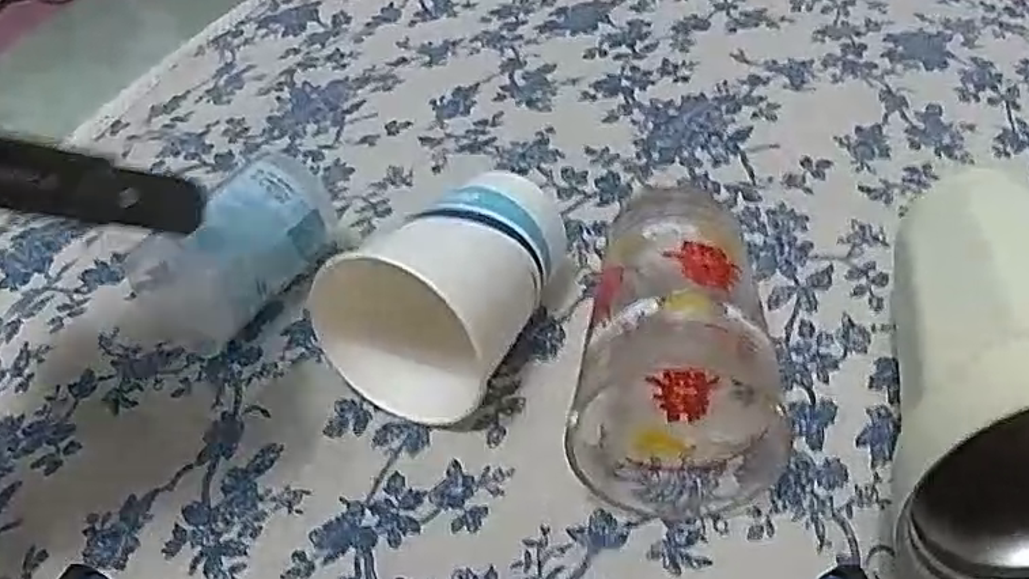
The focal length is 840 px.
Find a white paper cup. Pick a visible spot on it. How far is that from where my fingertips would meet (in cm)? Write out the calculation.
Where the fingertips would meet: at (470, 573), depth ≈ 12.9 cm
White paper cup: at (426, 306), depth ≈ 27.6 cm
Ahead = object depth − fingertip depth = 27.6 − 12.9 = 14.7 cm
Right of the fingertips ≈ -1.3 cm
Down from the fingertips ≈ -4.8 cm
Total distance = √(ahead² + right² + down²) = √(14.7² + (-1.3)² + (-4.8)²) = 15.5 cm
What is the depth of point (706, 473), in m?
0.26
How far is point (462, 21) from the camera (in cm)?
57.4
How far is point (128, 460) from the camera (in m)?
0.31
